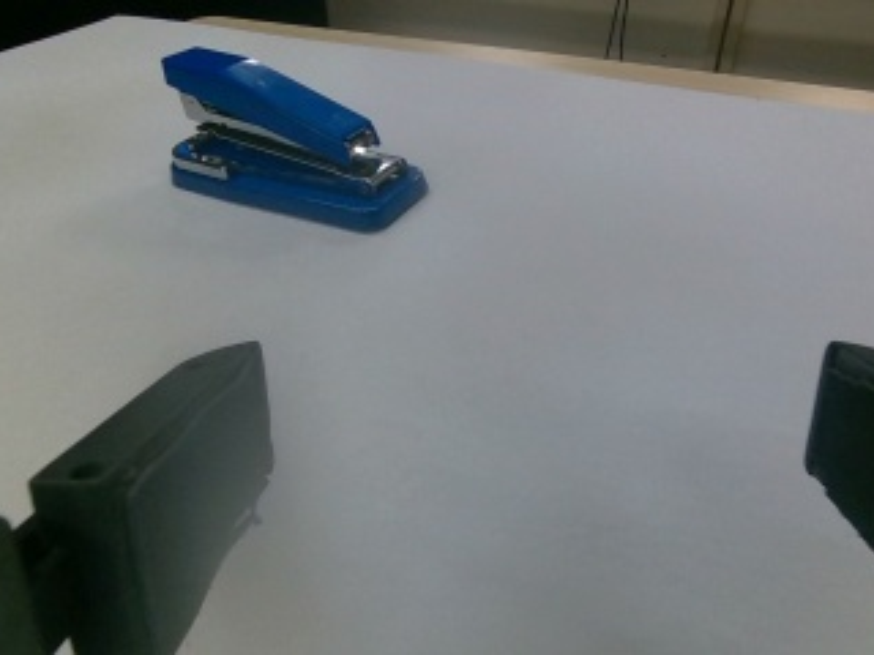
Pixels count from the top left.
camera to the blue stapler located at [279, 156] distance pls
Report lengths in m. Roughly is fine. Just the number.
0.28
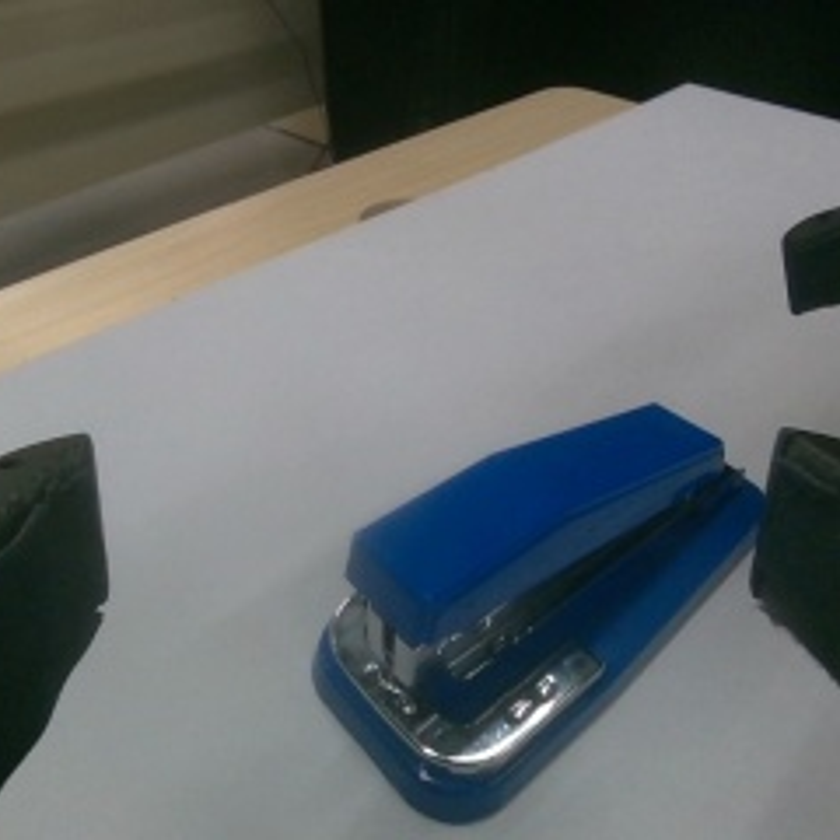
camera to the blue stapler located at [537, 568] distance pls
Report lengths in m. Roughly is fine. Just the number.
0.16
